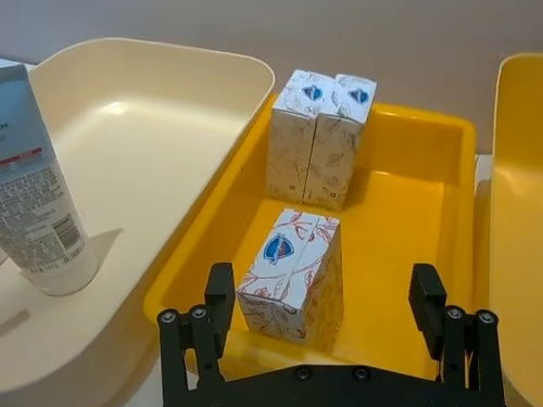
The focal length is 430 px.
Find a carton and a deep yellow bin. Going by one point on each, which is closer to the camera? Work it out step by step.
Carton: pixel (291, 289), depth ~ 20.8 cm
Deep yellow bin: pixel (405, 216), depth ~ 37.4 cm
Depths: 20.8 < 37.4
Closer to the camera: carton
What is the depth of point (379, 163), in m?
0.405
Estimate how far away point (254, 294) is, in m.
0.207
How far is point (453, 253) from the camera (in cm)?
27.0
